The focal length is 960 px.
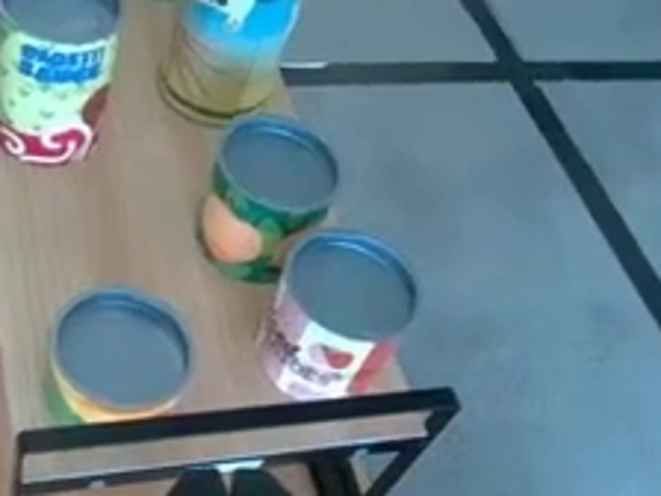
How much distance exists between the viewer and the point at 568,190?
2281mm

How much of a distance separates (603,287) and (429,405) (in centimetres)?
173.9

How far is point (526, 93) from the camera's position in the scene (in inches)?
97.72

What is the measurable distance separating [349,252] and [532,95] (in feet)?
6.944

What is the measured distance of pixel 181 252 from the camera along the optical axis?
495mm

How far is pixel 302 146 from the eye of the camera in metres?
0.493

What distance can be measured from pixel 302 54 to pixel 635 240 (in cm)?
85.1

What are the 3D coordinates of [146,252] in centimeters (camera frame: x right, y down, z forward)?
(-9.6, 0.2, 48.7)

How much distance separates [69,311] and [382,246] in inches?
5.90

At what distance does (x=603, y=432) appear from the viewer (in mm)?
1858

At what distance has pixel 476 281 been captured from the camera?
200.7 centimetres

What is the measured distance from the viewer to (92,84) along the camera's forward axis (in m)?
0.475

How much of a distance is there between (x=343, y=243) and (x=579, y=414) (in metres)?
1.510

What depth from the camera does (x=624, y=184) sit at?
2.356 metres

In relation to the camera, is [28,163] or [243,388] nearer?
[243,388]

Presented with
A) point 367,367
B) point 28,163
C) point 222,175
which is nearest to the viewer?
point 367,367

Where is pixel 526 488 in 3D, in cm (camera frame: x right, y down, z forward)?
(33.4, 42.2, 171.6)

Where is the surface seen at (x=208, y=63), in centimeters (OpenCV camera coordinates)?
(-6.9, -10.1, 53.3)

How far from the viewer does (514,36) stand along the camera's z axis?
2623mm

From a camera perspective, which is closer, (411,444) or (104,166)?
(411,444)

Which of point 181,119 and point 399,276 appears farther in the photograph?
point 181,119

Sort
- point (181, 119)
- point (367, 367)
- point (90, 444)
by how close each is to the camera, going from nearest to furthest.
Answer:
1. point (90, 444)
2. point (367, 367)
3. point (181, 119)

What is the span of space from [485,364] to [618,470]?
11.68 inches
